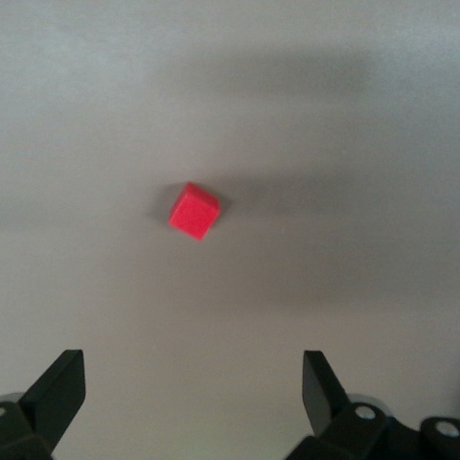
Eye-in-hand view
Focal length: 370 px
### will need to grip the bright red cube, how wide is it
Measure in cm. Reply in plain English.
Measured across, the bright red cube comes to 3.9 centimeters.

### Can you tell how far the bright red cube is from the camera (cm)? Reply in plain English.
The distance between the camera and the bright red cube comes out to 33.5 centimeters.

